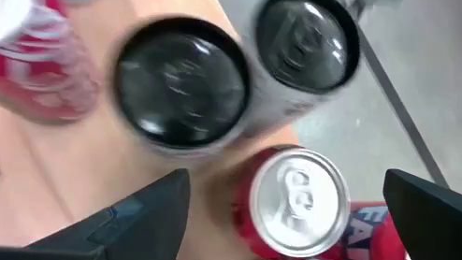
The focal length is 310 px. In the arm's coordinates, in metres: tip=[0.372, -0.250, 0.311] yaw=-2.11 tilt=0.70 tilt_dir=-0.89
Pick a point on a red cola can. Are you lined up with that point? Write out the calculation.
Red cola can: pixel (298, 202)
Where the gripper would land if lowered vertically: (261, 195)
Error right in the image ≈ 0.020 m
Error up in the image ≈ -0.003 m
Image right, in the arm's axes = (cos(yaw), sin(yaw)) = (cos(-2.11), sin(-2.11)) = (-0.513, -0.858)
Image up, in the arm's axes = (-sin(yaw), cos(yaw)) = (0.858, -0.513)
Move = error right * image right + error up * image up = 0.020 * (-0.513, -0.858) + (-0.003) * (0.858, -0.513) = (-0.013, -0.016) m
New position = tip + move = (0.372, -0.250) + (-0.013, -0.016) = (0.359, -0.266) m
Length of the move = sqrt((-0.013)^2 + (-0.016)^2) = 0.021 m
Lined up (within 0.02 m)? 0.021 >= 0.02, so no
